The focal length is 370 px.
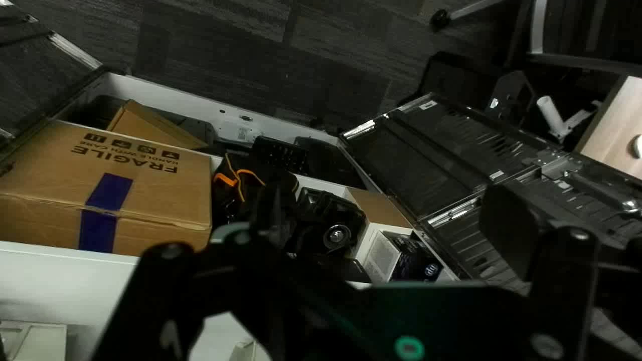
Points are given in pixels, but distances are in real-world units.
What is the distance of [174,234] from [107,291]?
0.126 m

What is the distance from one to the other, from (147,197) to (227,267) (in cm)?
58.6

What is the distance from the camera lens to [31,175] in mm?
550

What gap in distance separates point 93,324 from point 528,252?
589mm

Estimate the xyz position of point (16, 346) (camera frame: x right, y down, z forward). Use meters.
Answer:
(-0.366, 0.198, 0.443)

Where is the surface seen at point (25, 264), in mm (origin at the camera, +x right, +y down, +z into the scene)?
(-377, 106, 469)

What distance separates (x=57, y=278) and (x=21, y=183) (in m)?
0.155

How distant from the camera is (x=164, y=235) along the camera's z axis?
0.598 meters

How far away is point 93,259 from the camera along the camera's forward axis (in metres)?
0.488

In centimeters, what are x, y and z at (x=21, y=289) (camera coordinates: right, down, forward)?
(-38.9, 14.0, 47.8)

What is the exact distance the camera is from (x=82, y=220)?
551 millimetres

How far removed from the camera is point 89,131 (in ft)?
2.389

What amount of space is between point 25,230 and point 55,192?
0.065 meters

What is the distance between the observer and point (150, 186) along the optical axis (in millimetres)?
655

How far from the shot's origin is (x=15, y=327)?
18.14 inches

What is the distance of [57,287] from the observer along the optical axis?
491mm

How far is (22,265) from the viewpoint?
46.8cm
